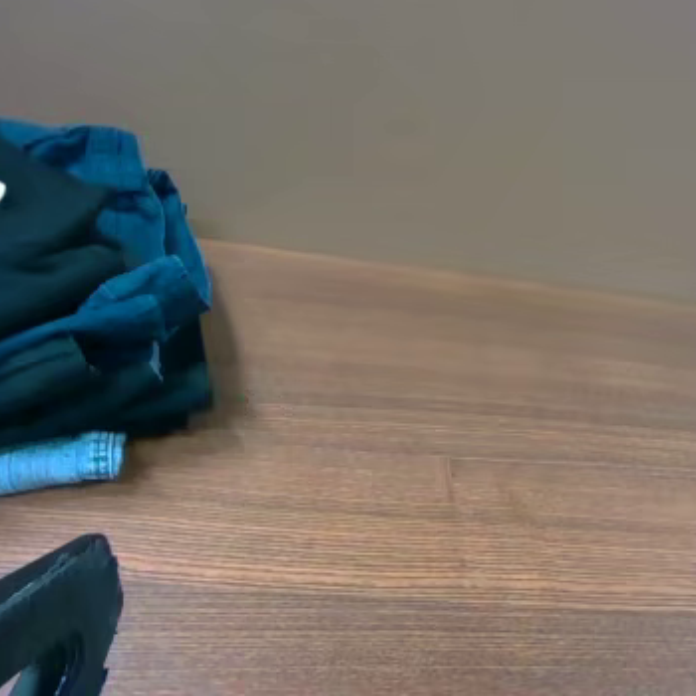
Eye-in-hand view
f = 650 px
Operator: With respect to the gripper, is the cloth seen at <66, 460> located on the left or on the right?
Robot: left
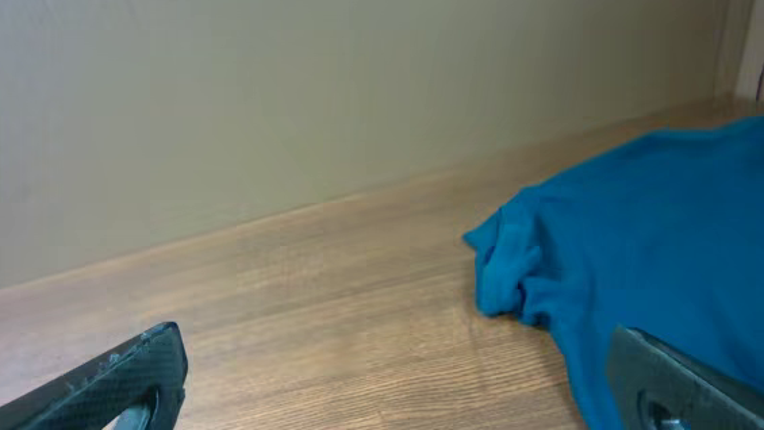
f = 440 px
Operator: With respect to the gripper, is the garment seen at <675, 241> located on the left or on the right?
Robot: right
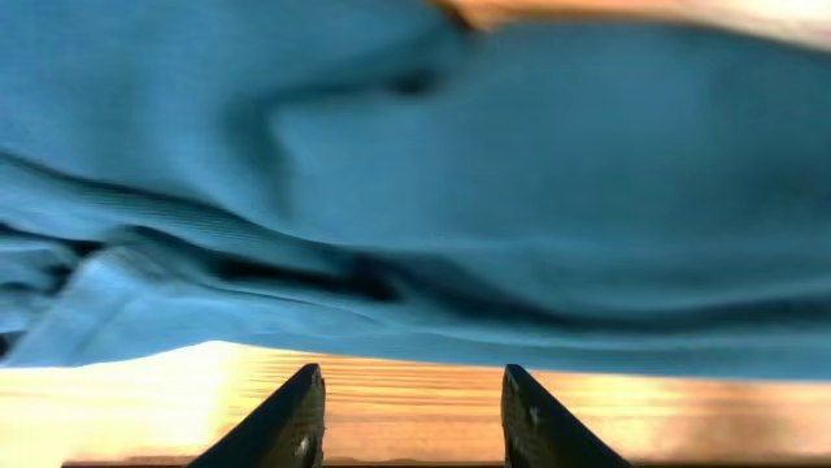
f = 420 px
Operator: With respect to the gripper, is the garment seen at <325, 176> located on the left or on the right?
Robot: left
